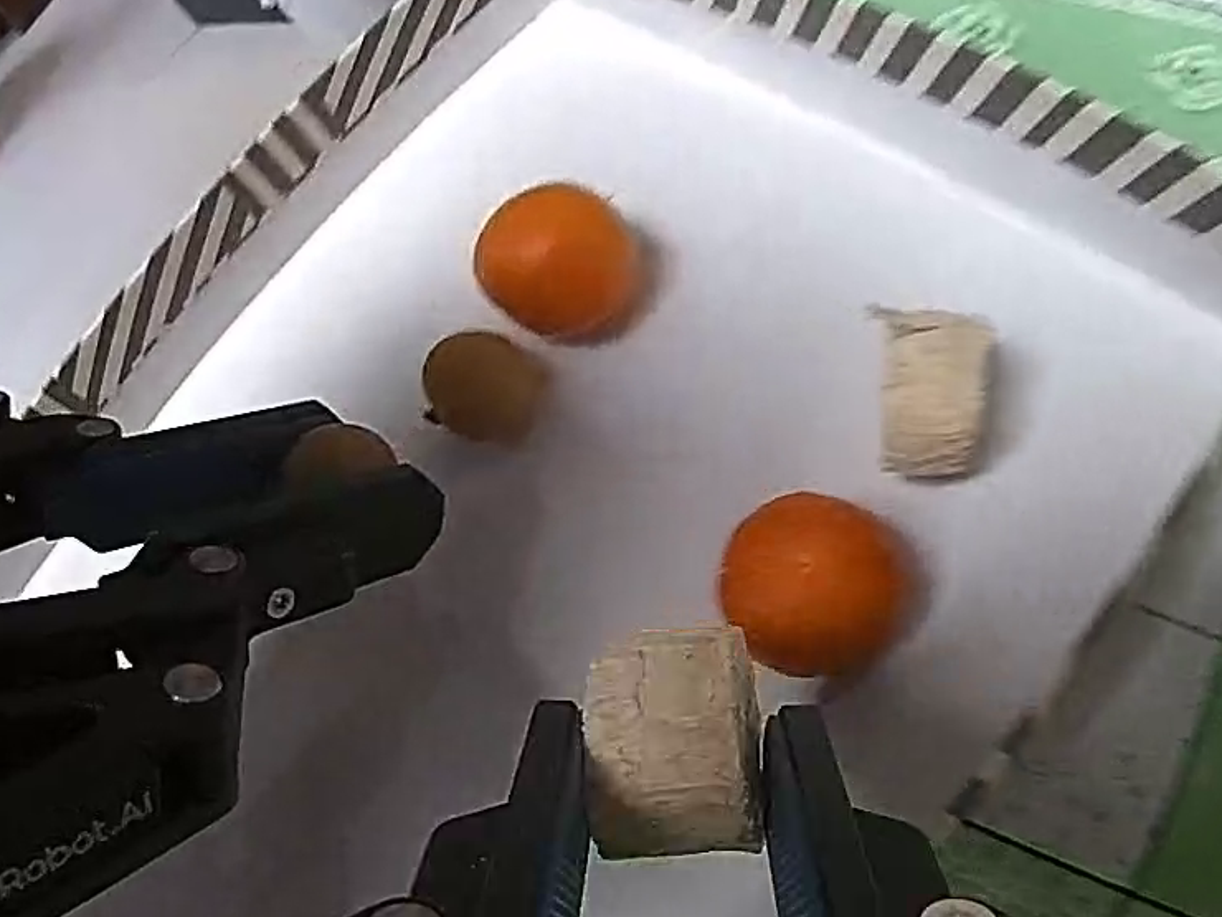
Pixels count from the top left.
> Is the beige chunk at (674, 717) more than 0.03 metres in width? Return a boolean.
False
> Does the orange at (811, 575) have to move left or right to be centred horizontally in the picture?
Left.
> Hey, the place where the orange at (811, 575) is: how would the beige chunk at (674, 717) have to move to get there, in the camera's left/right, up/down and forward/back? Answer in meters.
Right by 0.022 metres, up by 0.010 metres, forward by 0.052 metres.
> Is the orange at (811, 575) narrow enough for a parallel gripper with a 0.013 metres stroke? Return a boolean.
False
